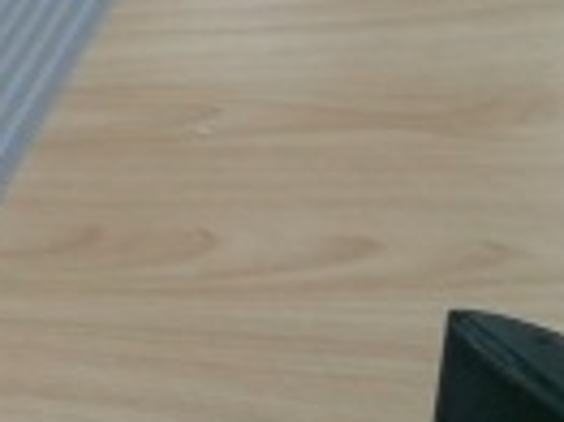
Along the viewing direction, how far away is the point at (316, 157), in metres? Return JSON. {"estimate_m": 0.321}
What's the z-distance of the point at (49, 170) from the camera, in metres? Return JSON. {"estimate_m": 0.345}
I'd like the distance from the camera to the point at (277, 208). Give it in metres. Return JSON. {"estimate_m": 0.307}
Could you check if the point at (475, 385) is closer to the camera than 0.05 m? Return JSON. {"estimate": false}
Depth reading at the point at (83, 363), in metres? Return JSON. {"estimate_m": 0.274}
how far between the point at (492, 161) and the point at (83, 363)
Give it in metres. Return JSON. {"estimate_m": 0.136}
